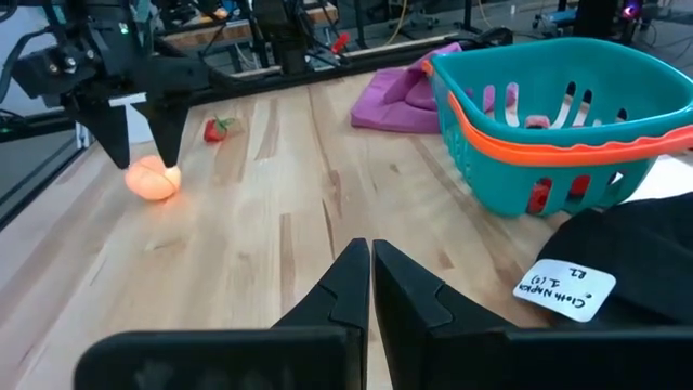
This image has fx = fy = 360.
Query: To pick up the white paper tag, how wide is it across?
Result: 4.7cm
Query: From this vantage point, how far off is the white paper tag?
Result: 21.2cm
